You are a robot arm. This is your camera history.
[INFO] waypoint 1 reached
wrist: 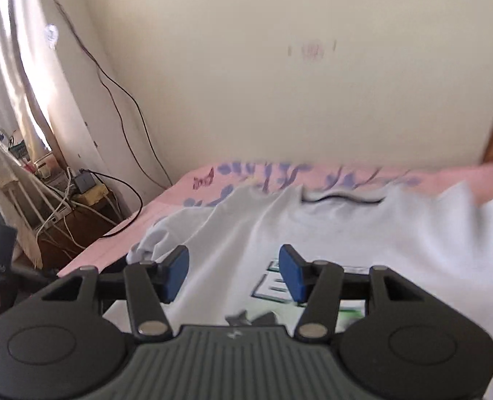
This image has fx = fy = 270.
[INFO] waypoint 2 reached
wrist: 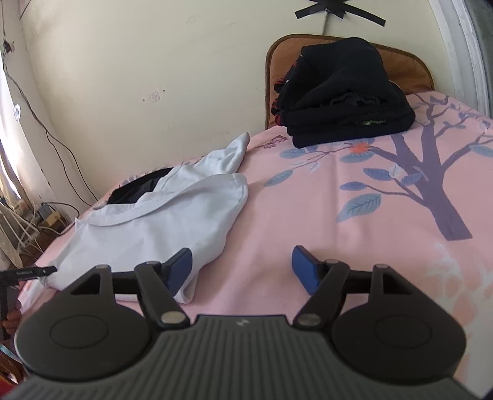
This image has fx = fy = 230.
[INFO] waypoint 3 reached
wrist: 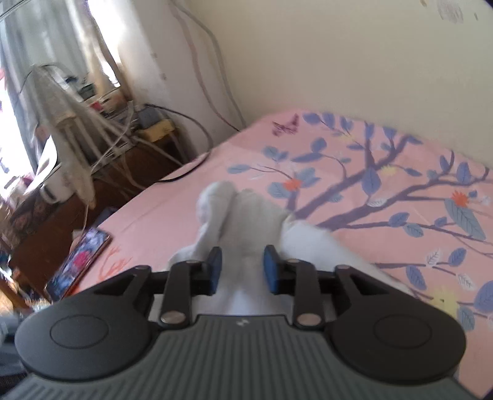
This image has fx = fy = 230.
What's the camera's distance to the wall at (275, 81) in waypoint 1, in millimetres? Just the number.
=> 469
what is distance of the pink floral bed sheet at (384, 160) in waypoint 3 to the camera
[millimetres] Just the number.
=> 248
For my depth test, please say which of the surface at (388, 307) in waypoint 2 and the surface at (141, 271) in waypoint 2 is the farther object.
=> surface at (141, 271) in waypoint 2
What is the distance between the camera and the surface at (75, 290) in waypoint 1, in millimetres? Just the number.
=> 74
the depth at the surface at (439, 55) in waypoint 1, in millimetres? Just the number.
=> 262
